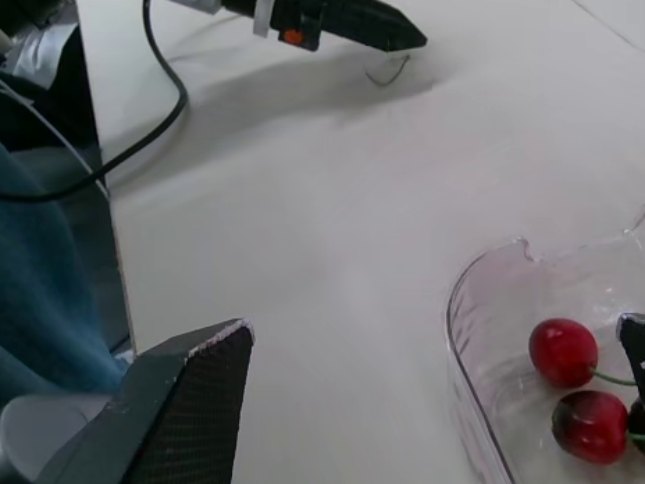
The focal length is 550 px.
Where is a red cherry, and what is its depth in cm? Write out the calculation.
Position in the image: (590, 419)
Edge pixels: (552, 425), (625, 429)
Apparent size = √((625 - 552)² + (429 - 425)²) = 73 px
Physical size ≈ 3.0 cm
Distance from the camera = focal length · physical size / apparent size = 550 · 3.0 / 73 = 22.6 cm
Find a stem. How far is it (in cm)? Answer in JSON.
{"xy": [597, 373], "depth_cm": 25.1}
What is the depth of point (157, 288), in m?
0.314
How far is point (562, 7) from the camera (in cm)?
44.9
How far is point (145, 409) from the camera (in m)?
0.064
